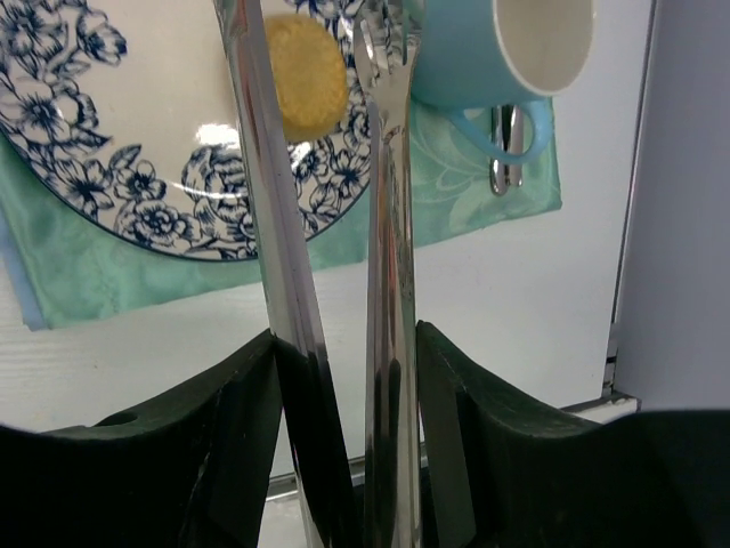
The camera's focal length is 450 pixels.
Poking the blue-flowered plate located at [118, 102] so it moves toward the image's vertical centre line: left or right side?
left
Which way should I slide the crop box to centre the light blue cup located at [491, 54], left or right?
right
